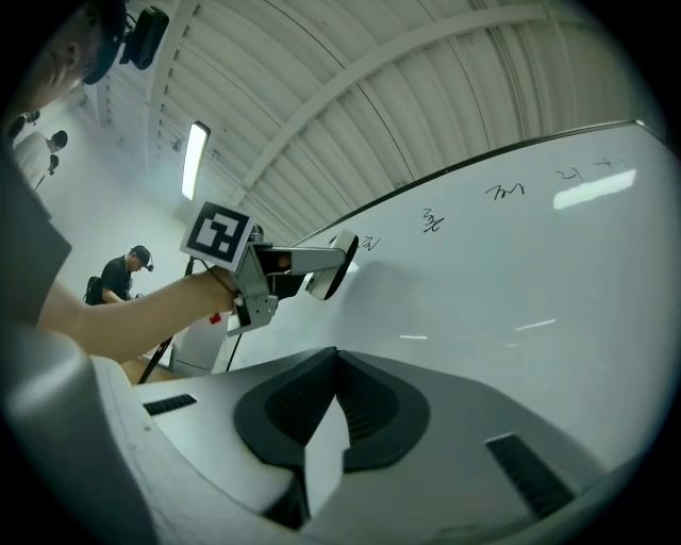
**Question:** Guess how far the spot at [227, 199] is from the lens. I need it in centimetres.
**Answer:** About 176.8 centimetres.

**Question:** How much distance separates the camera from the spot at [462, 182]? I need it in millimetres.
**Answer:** About 209 millimetres.

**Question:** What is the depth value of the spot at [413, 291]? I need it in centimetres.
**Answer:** About 18.4 centimetres.

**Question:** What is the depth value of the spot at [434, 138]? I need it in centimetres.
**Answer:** About 94.2 centimetres.

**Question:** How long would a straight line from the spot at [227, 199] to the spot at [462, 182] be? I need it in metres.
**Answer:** About 2.449 metres.

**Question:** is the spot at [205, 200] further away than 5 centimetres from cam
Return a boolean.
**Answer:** True

